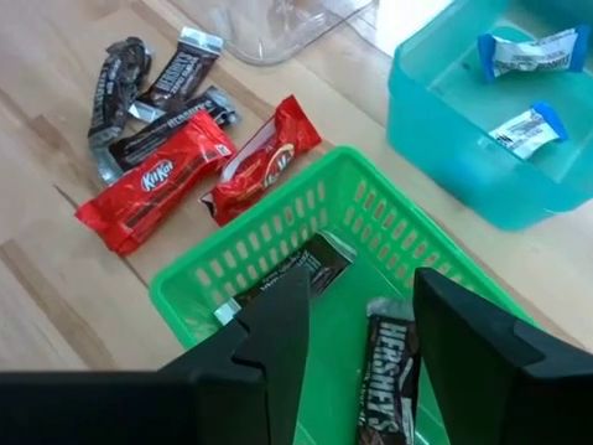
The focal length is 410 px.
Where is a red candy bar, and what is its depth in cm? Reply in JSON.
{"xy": [125, 212], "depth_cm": 21.7}
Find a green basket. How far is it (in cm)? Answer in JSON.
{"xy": [342, 198], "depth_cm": 21.9}
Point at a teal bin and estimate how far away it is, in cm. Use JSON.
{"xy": [549, 190], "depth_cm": 19.5}
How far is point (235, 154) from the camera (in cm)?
24.4
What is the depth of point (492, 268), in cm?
23.9
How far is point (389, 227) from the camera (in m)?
0.204
